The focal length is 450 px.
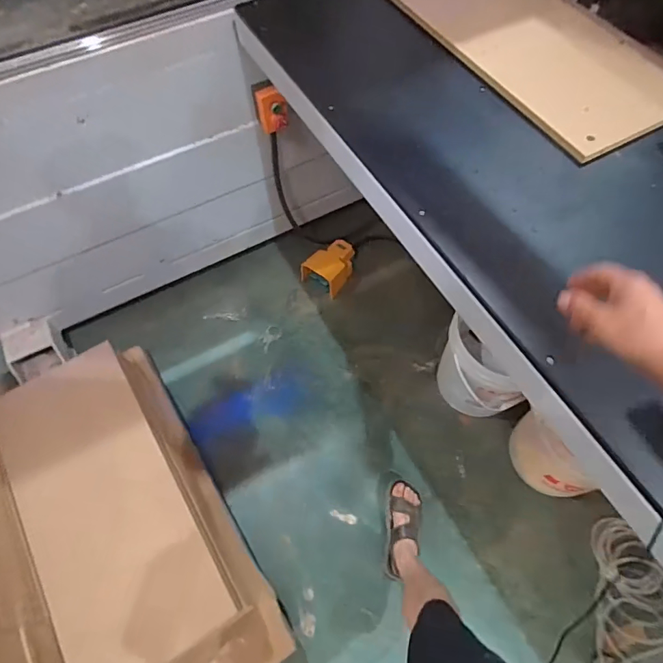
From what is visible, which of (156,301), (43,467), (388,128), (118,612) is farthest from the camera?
(156,301)

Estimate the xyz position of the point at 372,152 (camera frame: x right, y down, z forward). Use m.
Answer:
(0.071, -0.312, 0.790)

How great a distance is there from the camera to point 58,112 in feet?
3.454

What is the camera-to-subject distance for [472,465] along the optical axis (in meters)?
1.393

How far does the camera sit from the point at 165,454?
3.550ft

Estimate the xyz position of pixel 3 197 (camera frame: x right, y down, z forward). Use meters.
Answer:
(-0.812, -0.333, 1.119)

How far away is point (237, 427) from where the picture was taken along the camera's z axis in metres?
1.476

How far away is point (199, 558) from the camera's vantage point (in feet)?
3.065

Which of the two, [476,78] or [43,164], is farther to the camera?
[43,164]

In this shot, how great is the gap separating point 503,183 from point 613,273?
329 millimetres

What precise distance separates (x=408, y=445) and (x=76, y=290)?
47.09 inches

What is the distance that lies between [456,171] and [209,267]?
1.165 metres

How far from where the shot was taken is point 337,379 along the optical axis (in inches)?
59.11

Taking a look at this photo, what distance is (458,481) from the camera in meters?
1.392

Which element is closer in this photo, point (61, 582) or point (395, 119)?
point (395, 119)

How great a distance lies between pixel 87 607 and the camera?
91.1cm

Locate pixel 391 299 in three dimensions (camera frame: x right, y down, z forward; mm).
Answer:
(211, -112, 1595)

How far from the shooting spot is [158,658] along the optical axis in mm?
871

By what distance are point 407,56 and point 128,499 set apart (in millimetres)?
1086

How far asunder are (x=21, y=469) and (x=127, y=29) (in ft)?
3.352

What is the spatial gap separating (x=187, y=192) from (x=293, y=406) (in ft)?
2.489

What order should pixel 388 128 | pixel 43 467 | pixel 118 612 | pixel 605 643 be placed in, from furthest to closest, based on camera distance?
pixel 605 643
pixel 43 467
pixel 118 612
pixel 388 128

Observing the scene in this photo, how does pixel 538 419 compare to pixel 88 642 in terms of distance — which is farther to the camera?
pixel 538 419
